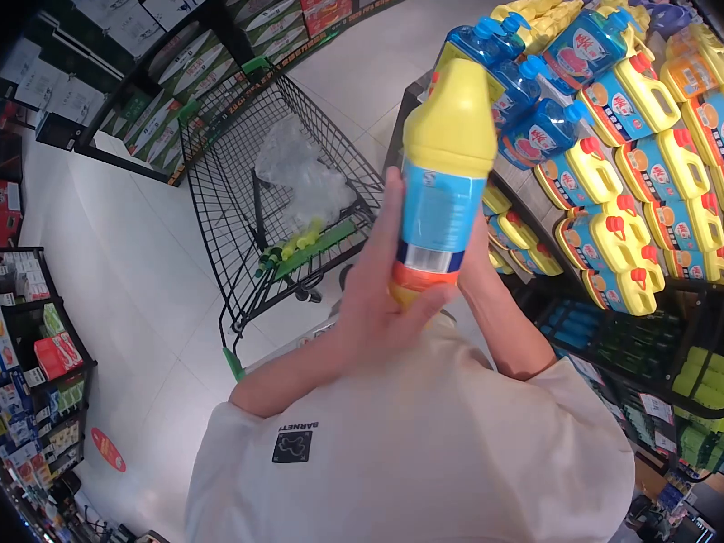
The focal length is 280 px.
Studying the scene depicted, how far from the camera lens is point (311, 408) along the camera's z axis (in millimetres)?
240

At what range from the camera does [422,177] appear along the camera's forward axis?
17.8 cm

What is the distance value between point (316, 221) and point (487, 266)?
2.339ft

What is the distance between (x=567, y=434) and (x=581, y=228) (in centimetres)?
49.9

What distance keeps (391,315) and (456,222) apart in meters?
0.090

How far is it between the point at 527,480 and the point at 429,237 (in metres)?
0.205

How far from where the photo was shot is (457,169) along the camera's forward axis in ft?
0.570

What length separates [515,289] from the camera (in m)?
1.148

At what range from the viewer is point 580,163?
0.402m

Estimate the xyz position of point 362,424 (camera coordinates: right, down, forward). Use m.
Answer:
(0.000, 0.128, 0.208)

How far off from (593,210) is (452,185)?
0.561 meters

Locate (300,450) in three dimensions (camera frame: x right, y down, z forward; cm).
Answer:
(-5.3, 14.8, 19.3)

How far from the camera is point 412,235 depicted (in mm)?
207

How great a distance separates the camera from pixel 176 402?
5.319 ft

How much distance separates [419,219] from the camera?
0.198 metres

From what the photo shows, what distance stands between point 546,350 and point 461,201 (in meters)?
0.267

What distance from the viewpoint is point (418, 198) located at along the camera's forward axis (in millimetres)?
190

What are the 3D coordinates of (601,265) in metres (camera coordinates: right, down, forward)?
(0.557, -0.018, 0.471)
